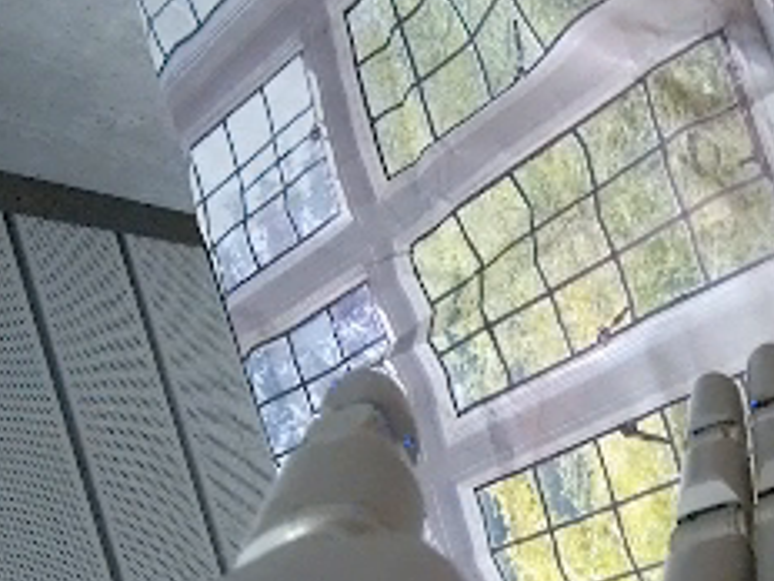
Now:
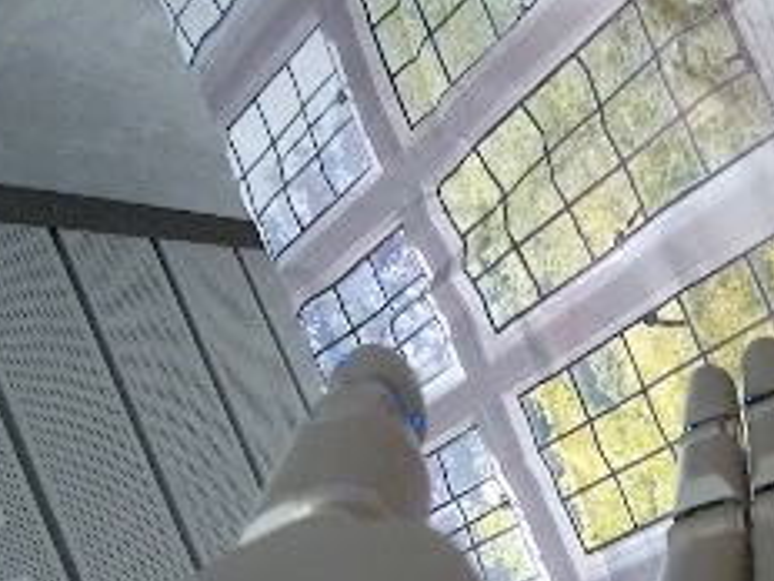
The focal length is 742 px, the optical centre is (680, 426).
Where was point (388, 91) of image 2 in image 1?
[367, 136]
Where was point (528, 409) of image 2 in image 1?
[485, 504]
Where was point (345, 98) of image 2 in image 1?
[319, 135]
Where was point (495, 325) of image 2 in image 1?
[457, 407]
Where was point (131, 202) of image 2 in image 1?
[99, 192]
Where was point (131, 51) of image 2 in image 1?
[111, 41]
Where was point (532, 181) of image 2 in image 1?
[513, 258]
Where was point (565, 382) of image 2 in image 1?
[528, 482]
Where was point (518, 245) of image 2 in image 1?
[491, 325]
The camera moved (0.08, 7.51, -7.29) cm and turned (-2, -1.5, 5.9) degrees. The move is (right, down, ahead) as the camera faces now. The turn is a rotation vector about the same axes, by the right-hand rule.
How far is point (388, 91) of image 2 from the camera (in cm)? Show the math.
Same point in image 1: (367, 136)
Lens distortion: small, but non-square pixels can throw off triangulation
Depth by eye: about 78.2 cm
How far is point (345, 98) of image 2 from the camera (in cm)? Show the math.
Same point in image 1: (319, 135)
Lens distortion: small, but non-square pixels can throw off triangulation
Depth by eye: about 81.1 cm
